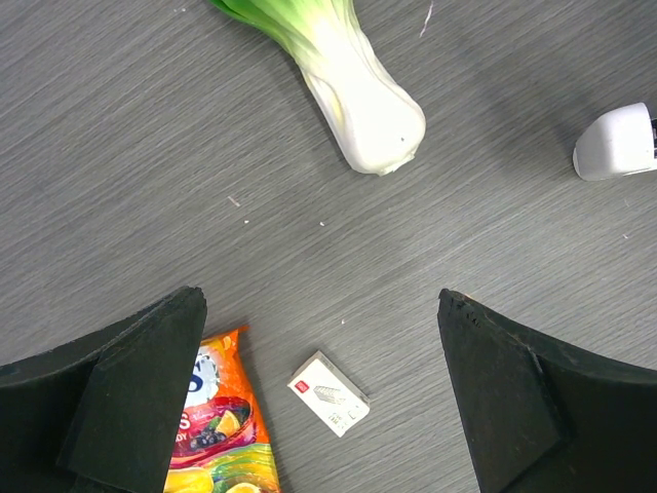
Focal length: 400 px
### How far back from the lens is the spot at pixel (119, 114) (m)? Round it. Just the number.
0.30

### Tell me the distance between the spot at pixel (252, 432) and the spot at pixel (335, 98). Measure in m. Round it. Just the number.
0.23

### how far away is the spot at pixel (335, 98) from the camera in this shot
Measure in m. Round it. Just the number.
0.24

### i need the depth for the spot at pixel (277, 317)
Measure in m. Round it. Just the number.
0.30

